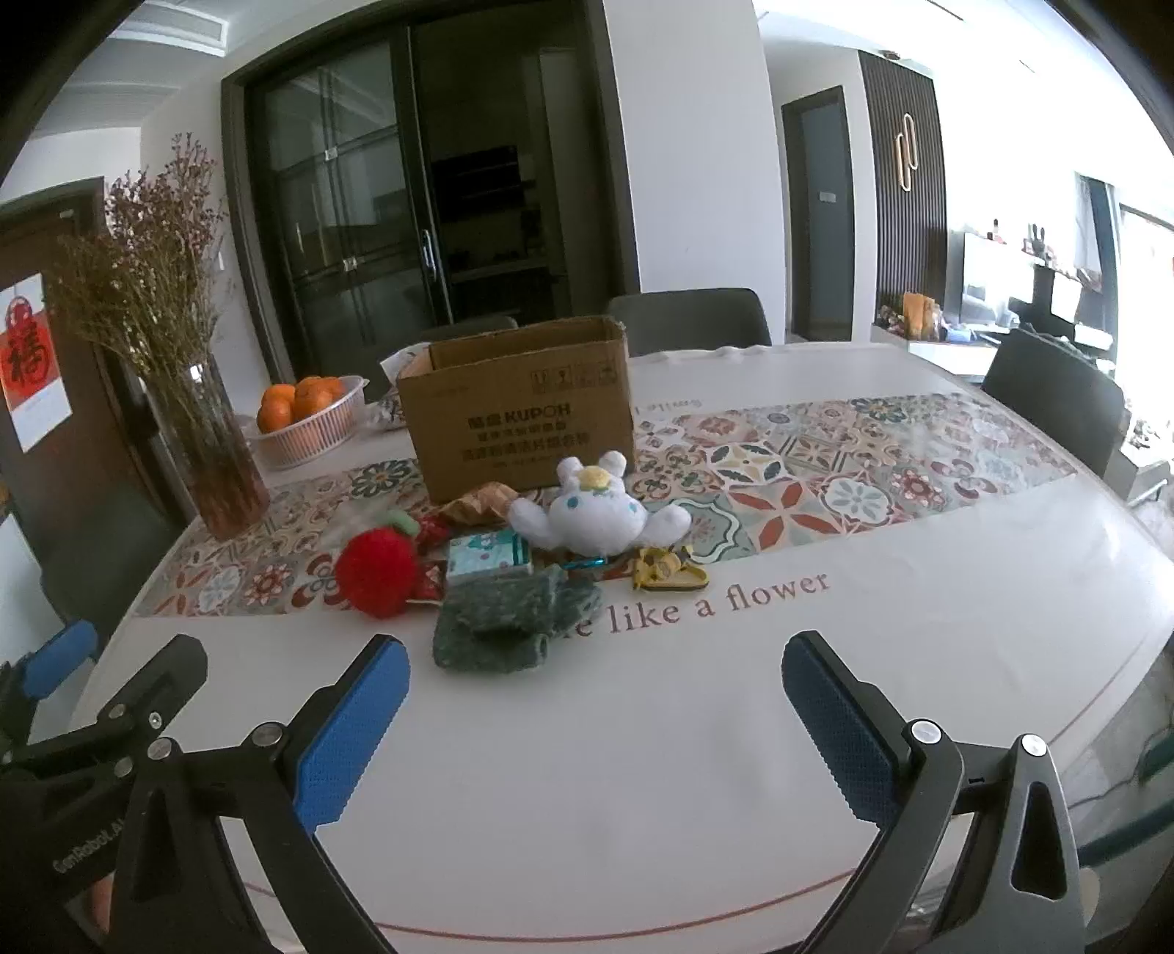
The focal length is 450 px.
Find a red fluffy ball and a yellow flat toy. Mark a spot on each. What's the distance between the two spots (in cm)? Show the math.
Red fluffy ball: pixel (376, 571), depth ≈ 32.8 cm
Yellow flat toy: pixel (668, 569), depth ≈ 33.9 cm
Difference in the image plane ≈ 22.9 cm
Depth difference = 33.9 − 32.8 = 1.1 cm
Straight-line distance = √(difference in the image plane² + depth difference²) = √(22.9² + 1.1²) = 22.9 cm
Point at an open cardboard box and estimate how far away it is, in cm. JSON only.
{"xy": [522, 407], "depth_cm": 43.1}
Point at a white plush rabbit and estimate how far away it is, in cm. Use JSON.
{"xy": [596, 510], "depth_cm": 36.0}
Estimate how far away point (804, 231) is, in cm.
280.8
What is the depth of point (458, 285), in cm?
163.3
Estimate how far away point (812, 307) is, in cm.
305.3
